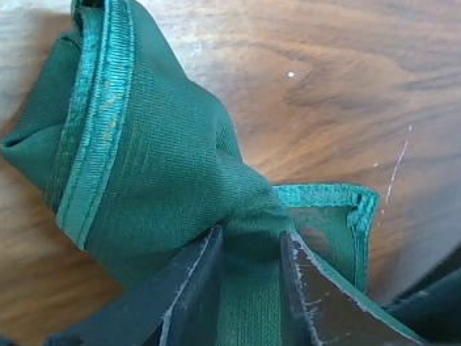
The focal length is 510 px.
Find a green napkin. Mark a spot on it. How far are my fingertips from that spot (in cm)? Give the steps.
Where the fingertips would meet: pixel (248, 243), depth ≈ 14.8 cm
Green napkin: pixel (127, 147), depth ≈ 11.9 cm
Forward = object depth - fingertip depth = 11.9 - 14.8 = -2.9 cm
Right of the fingertips ≈ -2.7 cm
Down from the fingertips ≈ -2.7 cm
Straight-line distance = √(forward² + right² + down²) = √((-2.9)² + (-2.7)² + (-2.7)²) = 4.8 cm
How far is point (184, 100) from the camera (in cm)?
12.8
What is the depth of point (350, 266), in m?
0.195
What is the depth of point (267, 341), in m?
0.161
